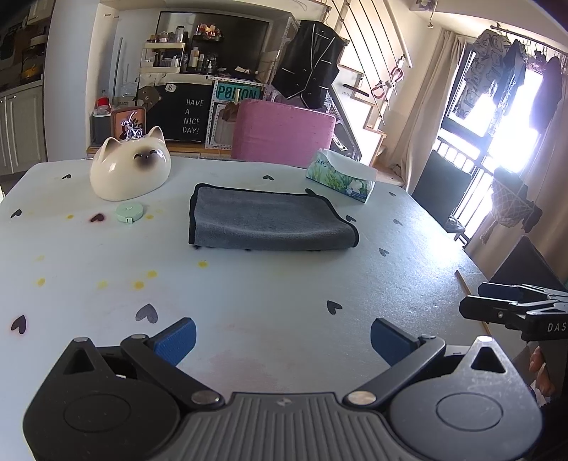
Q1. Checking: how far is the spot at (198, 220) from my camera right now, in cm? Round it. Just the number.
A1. 39

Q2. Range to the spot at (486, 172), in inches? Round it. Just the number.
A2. 77

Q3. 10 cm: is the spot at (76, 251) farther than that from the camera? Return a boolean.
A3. true

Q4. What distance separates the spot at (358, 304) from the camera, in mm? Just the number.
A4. 386

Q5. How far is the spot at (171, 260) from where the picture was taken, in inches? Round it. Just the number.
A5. 14

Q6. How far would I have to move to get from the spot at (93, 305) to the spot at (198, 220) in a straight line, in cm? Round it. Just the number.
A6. 20

